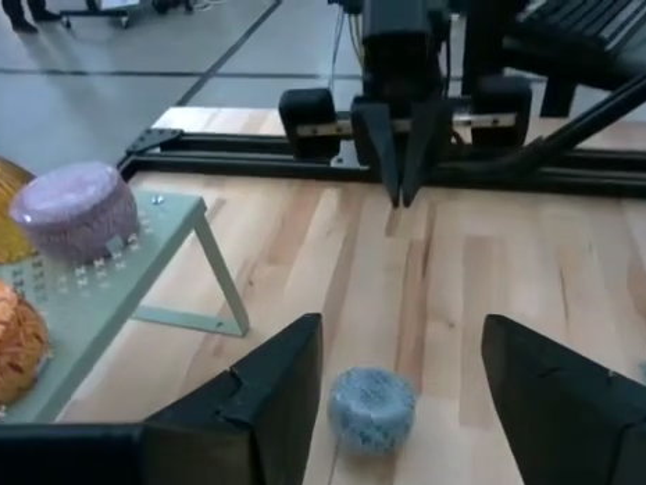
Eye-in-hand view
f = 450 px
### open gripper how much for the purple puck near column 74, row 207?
2.4 inches

